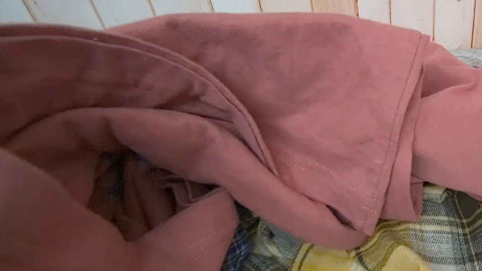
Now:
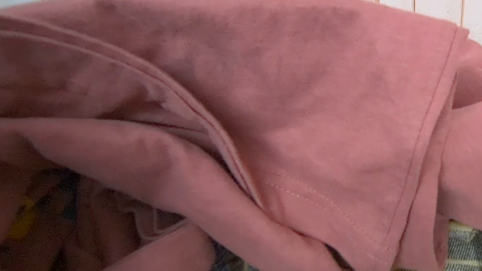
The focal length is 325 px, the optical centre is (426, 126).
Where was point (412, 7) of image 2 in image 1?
[388, 16]
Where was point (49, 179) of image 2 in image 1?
[104, 162]
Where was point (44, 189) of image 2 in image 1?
[100, 170]
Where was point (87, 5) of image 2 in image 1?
[160, 25]
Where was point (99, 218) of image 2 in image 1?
[143, 192]
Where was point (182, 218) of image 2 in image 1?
[213, 188]
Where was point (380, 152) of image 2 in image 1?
[368, 128]
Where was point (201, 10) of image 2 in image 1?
[237, 27]
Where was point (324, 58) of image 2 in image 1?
[325, 59]
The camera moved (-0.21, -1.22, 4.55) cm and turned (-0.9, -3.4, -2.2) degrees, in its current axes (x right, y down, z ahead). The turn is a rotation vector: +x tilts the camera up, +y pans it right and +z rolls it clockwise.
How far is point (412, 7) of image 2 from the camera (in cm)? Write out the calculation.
Same point in image 1: (388, 16)
Lens distortion: small, but non-square pixels can throw off triangulation
Estimated depth: about 44.0 cm
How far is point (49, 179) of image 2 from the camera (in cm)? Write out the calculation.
Same point in image 1: (104, 162)
Lens distortion: small
Corrected for the turn = (104, 162) rotated by (0.9, 3.4, 2.2) degrees = (140, 144)
Disparity in x = 140 - 49 = 91 px
Pixels from centre = 140 - 426 = -286 px
Depth = (focal length * move right - pixels from centre * move ahead) / disparity = (325 * (-0.21) - (-286) * 4.55) / 91 = (-68.25 - (-1301.3)) / 91 = 1233.05 / 91 = 13.5 cm
